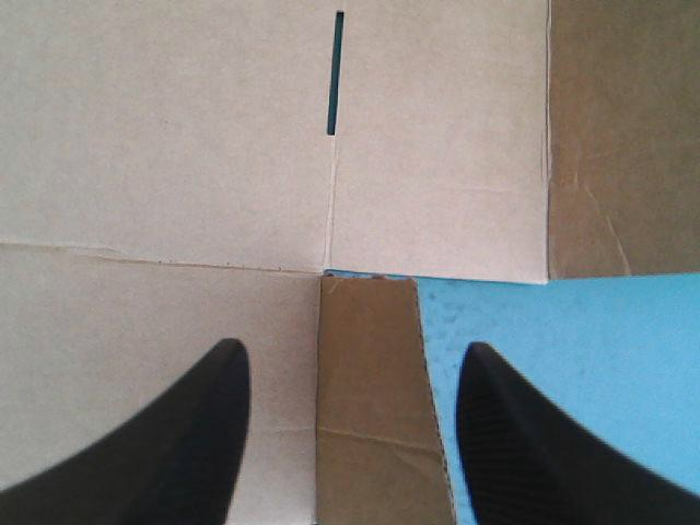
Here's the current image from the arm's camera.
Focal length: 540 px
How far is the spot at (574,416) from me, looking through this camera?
25.2 centimeters
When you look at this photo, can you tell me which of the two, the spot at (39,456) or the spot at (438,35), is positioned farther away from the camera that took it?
the spot at (438,35)
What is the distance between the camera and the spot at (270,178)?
23.0 centimeters
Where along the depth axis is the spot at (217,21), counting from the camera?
23.2 centimeters
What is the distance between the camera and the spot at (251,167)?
22.8 centimeters
